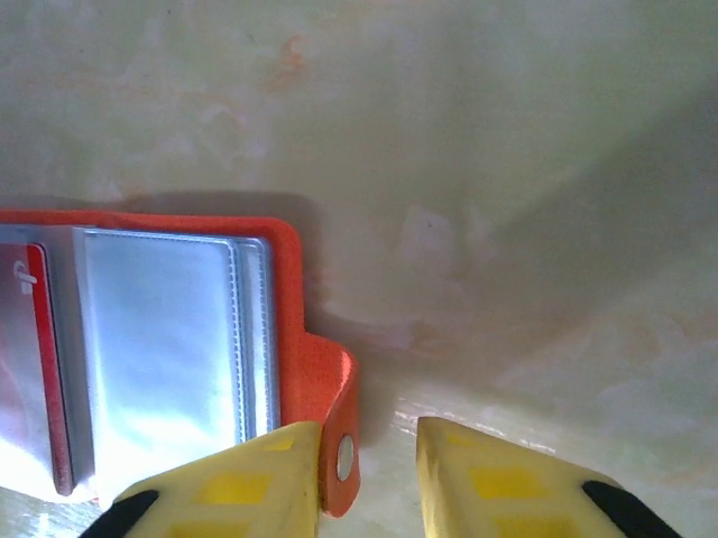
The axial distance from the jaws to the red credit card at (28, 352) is 5 centimetres.
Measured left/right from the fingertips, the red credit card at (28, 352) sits 11 centimetres left.
